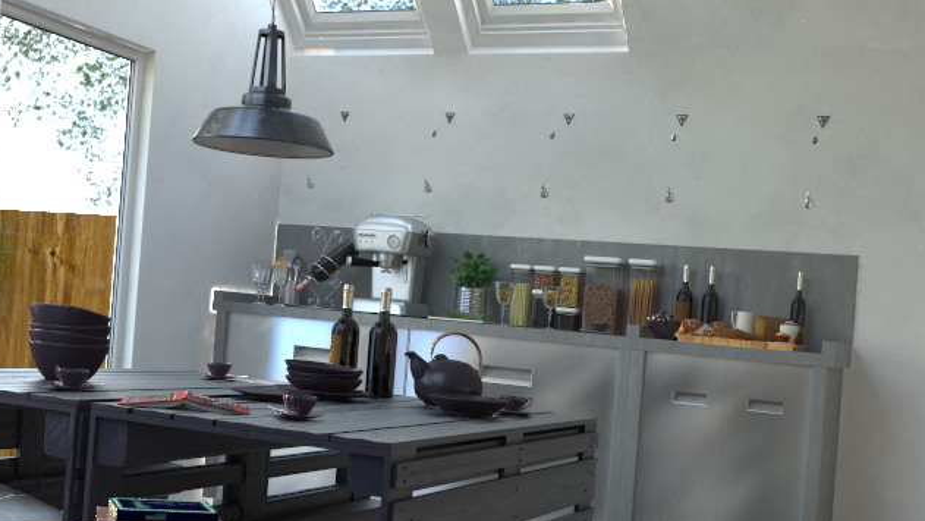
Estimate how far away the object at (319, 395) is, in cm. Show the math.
Edge pixels: (278, 391), (370, 395)
Physical size: about 27.0 cm
Size in pixels = sqrt((370 - 278)^2 + (395 - 391)^2) = 92 px
Focal length: about 1280 px
Depth = focal length * physical size / size in pixels = 1280 * 27.0 / 92 = 375.7 cm
